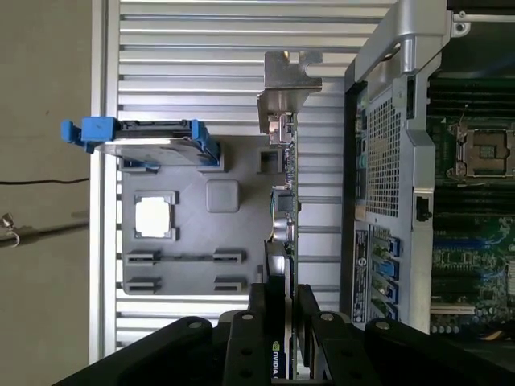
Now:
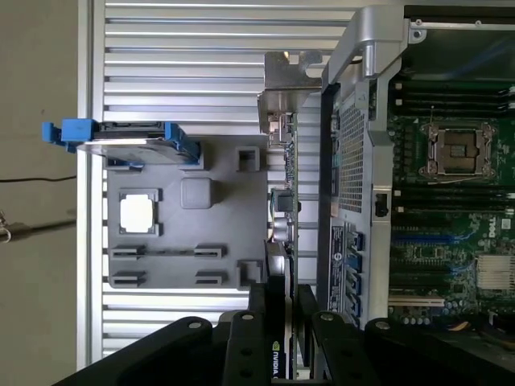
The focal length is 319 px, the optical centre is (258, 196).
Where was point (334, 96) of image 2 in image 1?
[358, 94]
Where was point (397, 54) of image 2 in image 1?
[439, 48]
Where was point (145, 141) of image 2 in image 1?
[168, 140]
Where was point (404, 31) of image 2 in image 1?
[446, 24]
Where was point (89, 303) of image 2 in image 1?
[102, 310]
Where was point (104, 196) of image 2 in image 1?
[118, 199]
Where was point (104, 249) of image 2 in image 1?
[118, 254]
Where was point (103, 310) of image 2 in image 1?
[116, 318]
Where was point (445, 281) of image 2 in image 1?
[474, 287]
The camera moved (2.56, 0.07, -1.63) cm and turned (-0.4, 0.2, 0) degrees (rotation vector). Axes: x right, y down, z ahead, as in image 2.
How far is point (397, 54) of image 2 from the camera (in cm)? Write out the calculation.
Match in image 1: (439, 48)
Lens distortion: small
Corrected for the turn = (439, 48) rotated by (0.4, -0.2, 0) degrees = (438, 46)
Shift in x = 438 - 397 = 41 px
Pixels from centre = 438 - 258 = 180 px
Depth = (focal length * move right - pixels from centre * move ahead) / shift = (319 * 2.56 - 180 * (-1.63)) / 41 = (816.64 - (-293.4)) / 41 = 1110.04 / 41 = 27.1 cm
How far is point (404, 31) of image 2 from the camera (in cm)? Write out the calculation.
Match in image 1: (446, 24)
Lens distortion: small
Corrected for the turn = (446, 24) rotated by (0.4, -0.2, 0) degrees = (445, 21)
Shift in x = 445 - 404 = 41 px
Pixels from centre = 445 - 258 = 187 px
Depth = (focal length * move right - pixels from centre * move ahead) / shift = (319 * 2.56 - 187 * (-1.63)) / 41 = (816.64 - (-304.81)) / 41 = 1121.45 / 41 = 27.4 cm
